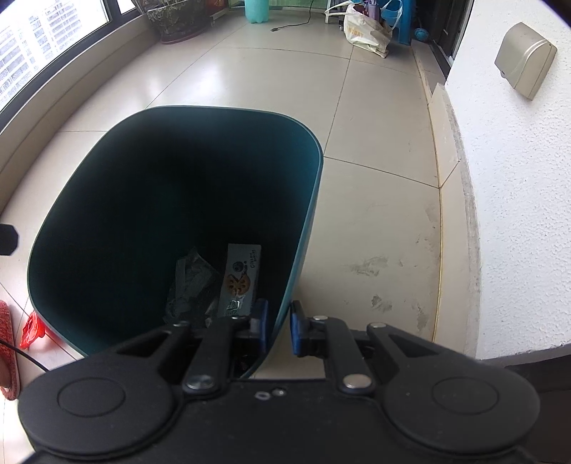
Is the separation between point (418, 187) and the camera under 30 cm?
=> no
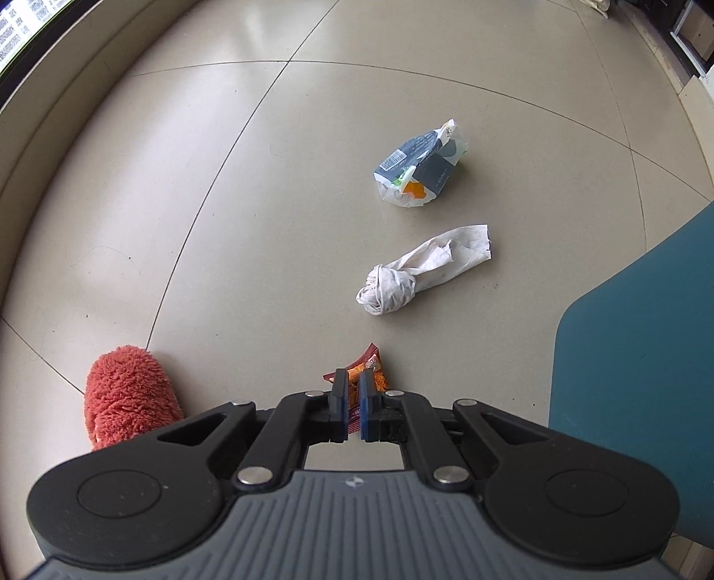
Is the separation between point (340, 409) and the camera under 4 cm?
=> no
